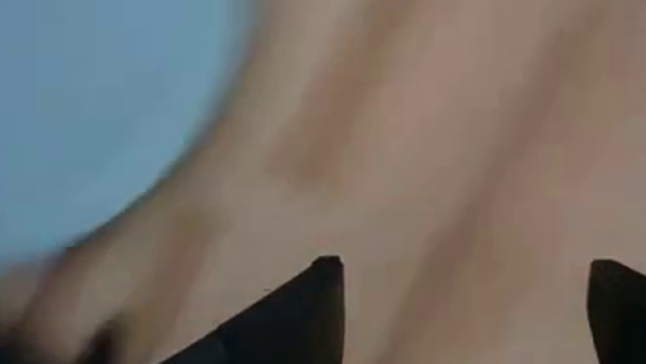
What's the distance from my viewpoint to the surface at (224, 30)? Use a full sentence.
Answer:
The surface at (224, 30) appears at a camera distance of 283 mm.
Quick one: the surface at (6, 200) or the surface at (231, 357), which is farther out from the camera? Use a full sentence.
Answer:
Of the surface at (231, 357) and the surface at (6, 200), the more distant from the viewpoint is the surface at (6, 200).
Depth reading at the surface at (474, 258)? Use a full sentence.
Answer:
The distance from the camera to the surface at (474, 258) is 259 mm.
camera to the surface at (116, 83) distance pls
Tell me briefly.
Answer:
The camera depth at the surface at (116, 83) is 291 mm.
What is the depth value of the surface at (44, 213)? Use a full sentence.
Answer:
The surface at (44, 213) appears at a camera distance of 291 mm.
